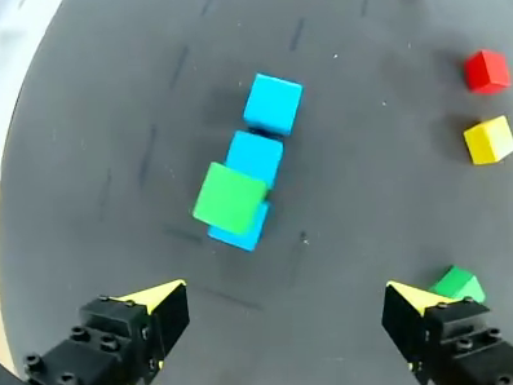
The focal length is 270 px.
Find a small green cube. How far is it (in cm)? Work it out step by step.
Location: (230, 198)
Opposite edges: (201, 189), (256, 211)
Apparent size = √((256 − 201)² + (211 − 189)²) = 59 px
Real size ≈ 3.0 cm
Distance = focal length × real size / apparent size = 270 × 3.0 / 59 = 13.7 cm
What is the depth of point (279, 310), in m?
0.19
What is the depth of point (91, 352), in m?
0.05
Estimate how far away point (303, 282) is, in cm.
19.3
